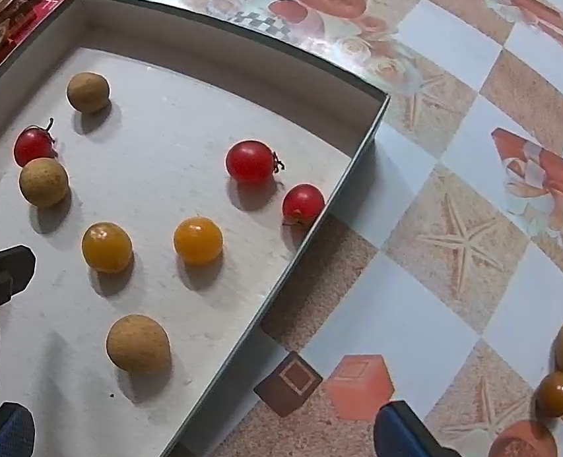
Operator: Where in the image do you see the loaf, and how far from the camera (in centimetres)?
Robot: I don't see any loaf in this image.
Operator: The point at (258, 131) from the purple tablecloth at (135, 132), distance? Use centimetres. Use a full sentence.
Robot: This photo doesn't show any purple tablecloth.
